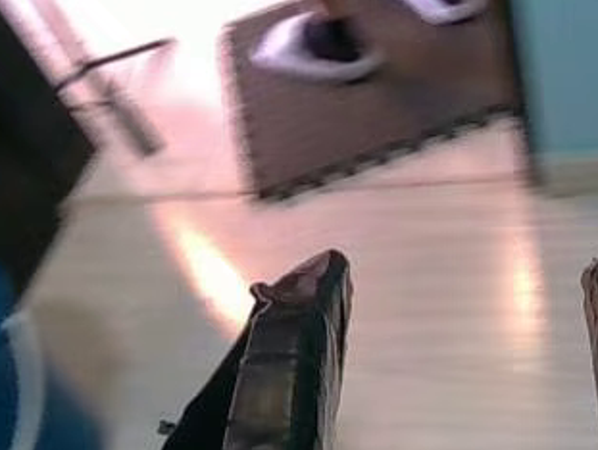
How far off is point (568, 216) from whoever took this picture in millimetres?
Answer: The depth of point (568, 216) is 988 mm.
Pick the farther one: point (237, 45) or point (452, 410).
Answer: Depth comparison of point (237, 45) and point (452, 410): the farther is point (237, 45).
So how far away from us is point (554, 249) in this picture in millimetres?
Answer: Looking through the camera, point (554, 249) is about 956 mm away.
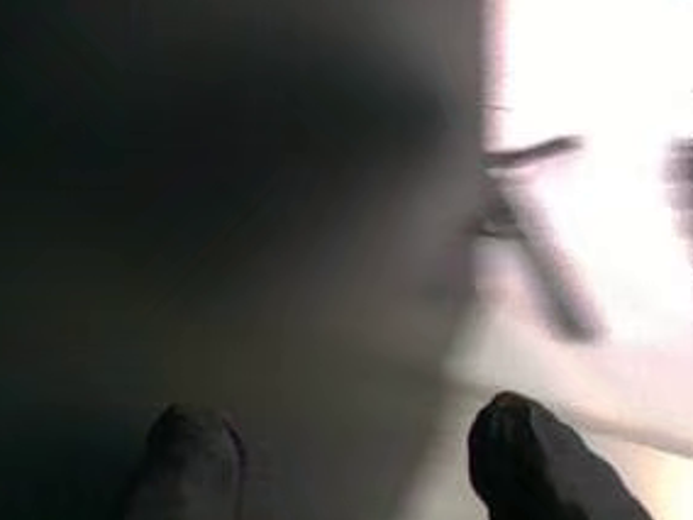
How far off is point (520, 450) from whoever took this picture in millimetres?
Answer: The depth of point (520, 450) is 93 mm.
Pick the farther one: point (516, 421) or point (579, 345).
Answer: Depth comparison of point (516, 421) and point (579, 345): the farther is point (579, 345).
So how far away from us is point (635, 120) in this picture in millimetres?
Answer: Looking through the camera, point (635, 120) is about 1289 mm away.
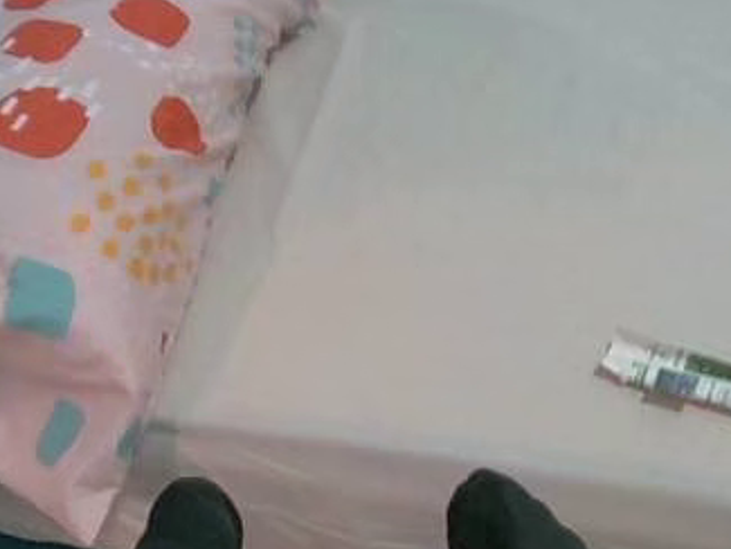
How far off is point (167, 469) from whoever took this picture in millimetres?
Answer: The depth of point (167, 469) is 588 mm.
Pick the farther one: point (633, 50) or point (176, 109).
Answer: Depth comparison of point (633, 50) and point (176, 109): the farther is point (633, 50).
So how far away from us is point (570, 156) in this picture in millimetres?
Answer: Looking through the camera, point (570, 156) is about 760 mm away.
